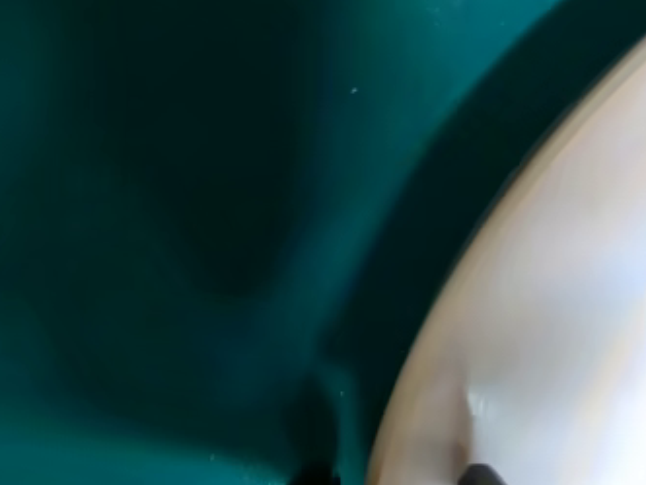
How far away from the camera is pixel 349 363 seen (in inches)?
3.62

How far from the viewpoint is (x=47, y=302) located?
0.087 metres

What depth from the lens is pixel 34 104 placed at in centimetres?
7.9

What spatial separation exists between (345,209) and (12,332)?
0.154ft

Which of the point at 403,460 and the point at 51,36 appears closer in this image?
the point at 51,36

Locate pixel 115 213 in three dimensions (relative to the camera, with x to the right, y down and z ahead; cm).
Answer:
(-2.6, -0.4, 8.4)

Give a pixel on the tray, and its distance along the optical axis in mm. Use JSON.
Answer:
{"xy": [610, 326], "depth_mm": 92}

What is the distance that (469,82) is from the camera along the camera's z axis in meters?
0.079

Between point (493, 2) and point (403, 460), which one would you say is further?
point (403, 460)

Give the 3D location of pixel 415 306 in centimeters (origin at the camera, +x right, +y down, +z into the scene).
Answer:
(1.3, 0.9, 9.0)

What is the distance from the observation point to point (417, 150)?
0.082 metres

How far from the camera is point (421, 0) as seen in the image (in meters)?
0.075

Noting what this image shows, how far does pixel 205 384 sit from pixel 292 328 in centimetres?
1.5

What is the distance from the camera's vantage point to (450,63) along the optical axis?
78 millimetres

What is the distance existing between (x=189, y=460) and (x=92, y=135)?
0.161 ft

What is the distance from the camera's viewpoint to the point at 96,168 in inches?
3.22
